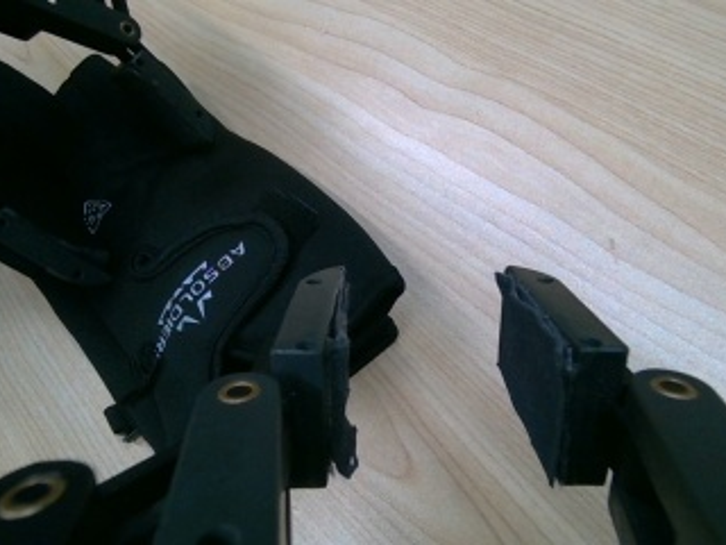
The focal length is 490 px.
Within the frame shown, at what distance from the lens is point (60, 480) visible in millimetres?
57

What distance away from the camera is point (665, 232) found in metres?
0.166

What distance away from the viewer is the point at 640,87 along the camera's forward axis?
0.625 feet

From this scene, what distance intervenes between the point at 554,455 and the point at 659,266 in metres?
0.117

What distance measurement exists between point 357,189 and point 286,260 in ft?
0.169

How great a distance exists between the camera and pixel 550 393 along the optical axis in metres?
0.074

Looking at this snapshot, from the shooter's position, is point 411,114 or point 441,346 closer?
point 441,346

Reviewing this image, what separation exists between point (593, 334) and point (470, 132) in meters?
0.144

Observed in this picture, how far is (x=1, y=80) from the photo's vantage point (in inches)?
8.23

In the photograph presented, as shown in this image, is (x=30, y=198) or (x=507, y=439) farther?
(x=30, y=198)

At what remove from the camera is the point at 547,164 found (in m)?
0.186

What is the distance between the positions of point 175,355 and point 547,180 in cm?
14.4

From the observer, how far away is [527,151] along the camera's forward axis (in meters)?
0.190

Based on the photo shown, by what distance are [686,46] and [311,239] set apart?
171mm

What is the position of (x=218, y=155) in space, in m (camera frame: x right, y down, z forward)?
(-0.056, -0.045, 0.194)

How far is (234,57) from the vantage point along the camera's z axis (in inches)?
9.68

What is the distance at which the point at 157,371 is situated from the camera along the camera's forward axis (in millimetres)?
160

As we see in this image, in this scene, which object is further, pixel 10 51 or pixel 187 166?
pixel 10 51

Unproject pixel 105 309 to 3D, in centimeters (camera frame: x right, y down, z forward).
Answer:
(-9.2, 1.3, 17.9)

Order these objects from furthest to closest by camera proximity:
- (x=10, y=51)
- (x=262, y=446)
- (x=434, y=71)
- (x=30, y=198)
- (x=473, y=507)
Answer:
(x=10, y=51), (x=434, y=71), (x=30, y=198), (x=473, y=507), (x=262, y=446)

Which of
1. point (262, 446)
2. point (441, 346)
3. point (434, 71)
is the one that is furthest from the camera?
point (434, 71)

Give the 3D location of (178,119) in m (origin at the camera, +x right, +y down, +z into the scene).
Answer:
(-0.072, -0.059, 0.194)

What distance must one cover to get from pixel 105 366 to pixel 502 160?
16.3cm
